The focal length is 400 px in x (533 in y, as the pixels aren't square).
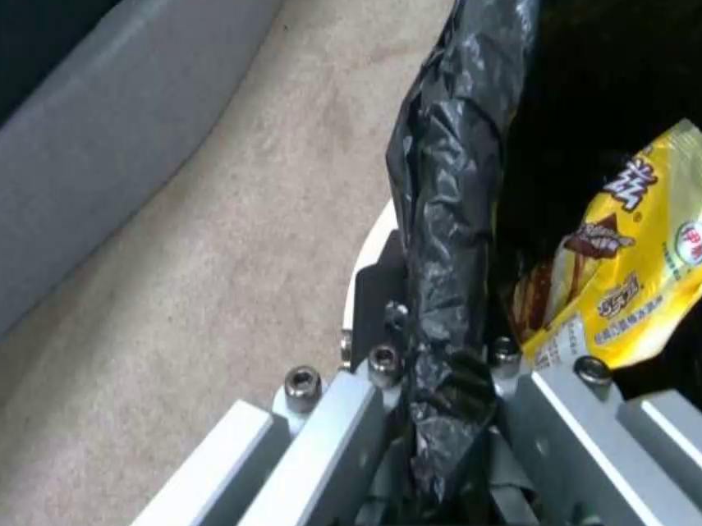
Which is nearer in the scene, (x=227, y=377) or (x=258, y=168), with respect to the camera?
(x=227, y=377)

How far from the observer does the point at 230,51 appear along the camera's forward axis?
2.122 ft

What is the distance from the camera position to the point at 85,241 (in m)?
0.558

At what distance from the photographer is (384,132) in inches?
22.90

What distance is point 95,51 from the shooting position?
0.476 metres

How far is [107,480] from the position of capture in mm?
423

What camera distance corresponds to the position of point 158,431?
1.437 feet

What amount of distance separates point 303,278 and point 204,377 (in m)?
0.140

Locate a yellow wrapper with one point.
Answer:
[651, 252]

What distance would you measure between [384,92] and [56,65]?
0.419 m

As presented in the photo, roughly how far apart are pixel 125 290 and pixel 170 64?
0.236 m

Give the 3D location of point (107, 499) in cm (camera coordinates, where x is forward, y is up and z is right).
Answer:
(41.4, -18.2, -25.0)

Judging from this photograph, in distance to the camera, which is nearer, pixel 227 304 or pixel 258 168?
pixel 227 304

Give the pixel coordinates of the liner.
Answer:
[454, 171]

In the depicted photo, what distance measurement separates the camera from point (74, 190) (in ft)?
1.685

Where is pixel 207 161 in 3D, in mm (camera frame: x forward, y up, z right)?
(617, 117, -218)

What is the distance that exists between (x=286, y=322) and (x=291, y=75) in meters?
0.356

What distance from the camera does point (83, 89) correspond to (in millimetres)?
474

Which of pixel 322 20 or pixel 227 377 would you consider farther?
pixel 322 20
